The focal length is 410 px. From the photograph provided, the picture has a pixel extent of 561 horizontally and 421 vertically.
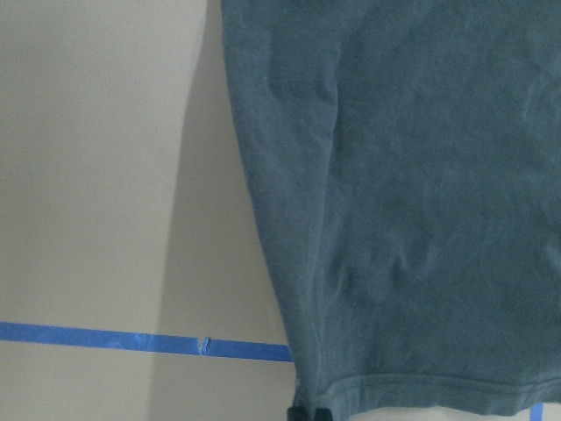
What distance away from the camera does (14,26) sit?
0.229m

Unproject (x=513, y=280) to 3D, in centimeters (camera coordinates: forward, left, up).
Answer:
(27.2, -15.5, -4.5)

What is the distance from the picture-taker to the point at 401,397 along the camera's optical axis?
0.255 m

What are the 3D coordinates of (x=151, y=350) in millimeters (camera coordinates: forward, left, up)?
(234, 74, -79)

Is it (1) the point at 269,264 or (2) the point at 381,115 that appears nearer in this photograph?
(1) the point at 269,264

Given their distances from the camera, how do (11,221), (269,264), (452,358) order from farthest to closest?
1. (452,358)
2. (11,221)
3. (269,264)

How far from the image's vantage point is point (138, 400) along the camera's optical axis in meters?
0.231

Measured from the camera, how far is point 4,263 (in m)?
0.223

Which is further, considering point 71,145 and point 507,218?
point 507,218

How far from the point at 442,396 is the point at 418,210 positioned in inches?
4.73

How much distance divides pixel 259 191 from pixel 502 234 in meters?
0.175

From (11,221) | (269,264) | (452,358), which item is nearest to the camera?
(269,264)

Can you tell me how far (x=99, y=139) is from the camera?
23.6 cm

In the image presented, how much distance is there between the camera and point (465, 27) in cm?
27.6

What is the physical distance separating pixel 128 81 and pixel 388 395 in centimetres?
24.7

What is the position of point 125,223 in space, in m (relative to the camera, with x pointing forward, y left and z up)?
(0.236, 0.090, -0.006)

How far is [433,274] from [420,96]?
0.116 m

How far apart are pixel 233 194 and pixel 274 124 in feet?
0.163

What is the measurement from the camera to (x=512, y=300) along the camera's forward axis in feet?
0.887

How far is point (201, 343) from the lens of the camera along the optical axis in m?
0.241

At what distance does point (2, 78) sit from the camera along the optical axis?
227mm

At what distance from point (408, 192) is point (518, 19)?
15.0cm

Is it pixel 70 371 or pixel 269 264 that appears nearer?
pixel 269 264
